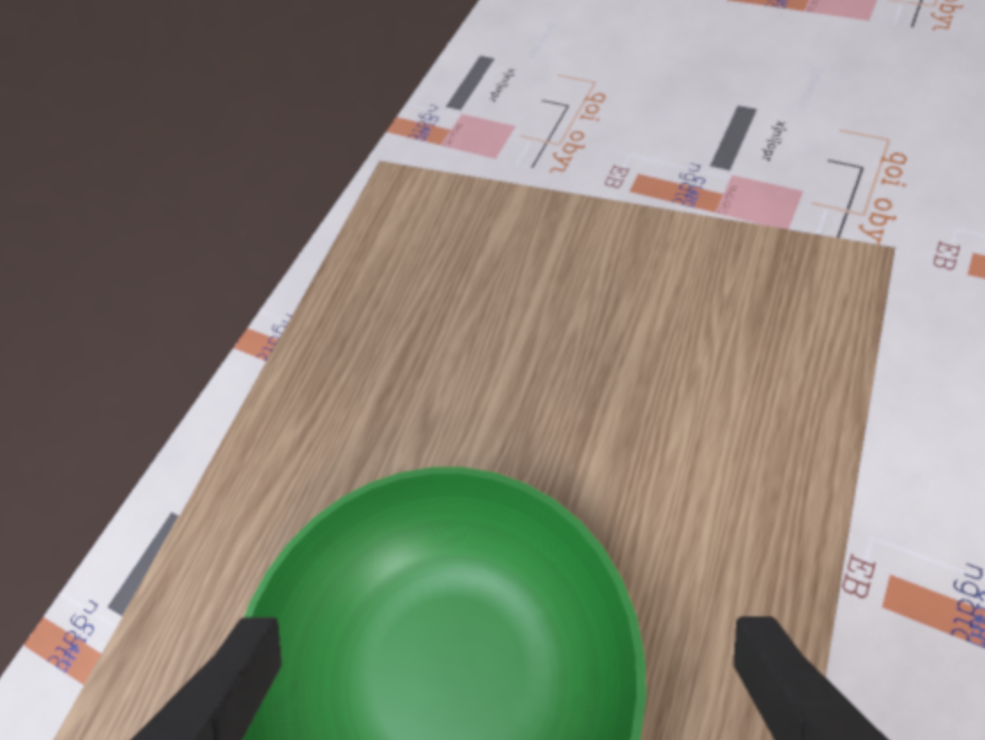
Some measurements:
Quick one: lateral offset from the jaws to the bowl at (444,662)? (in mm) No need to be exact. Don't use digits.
left: twenty-three millimetres
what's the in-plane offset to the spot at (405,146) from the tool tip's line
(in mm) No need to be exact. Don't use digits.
left: fifty-nine millimetres; up: one hundred forty-nine millimetres
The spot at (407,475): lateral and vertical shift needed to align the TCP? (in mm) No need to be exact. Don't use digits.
left: thirty-nine millimetres; up: one millimetre
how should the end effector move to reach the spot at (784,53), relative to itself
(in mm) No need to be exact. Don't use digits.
right: one hundred sixty-one millimetres; up: one hundred ninety-nine millimetres; forward: two hundred ninety-two millimetres
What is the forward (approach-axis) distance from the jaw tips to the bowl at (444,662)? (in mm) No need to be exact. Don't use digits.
one hundred one millimetres
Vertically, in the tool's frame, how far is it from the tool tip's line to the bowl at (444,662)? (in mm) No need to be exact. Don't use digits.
down: seventy millimetres
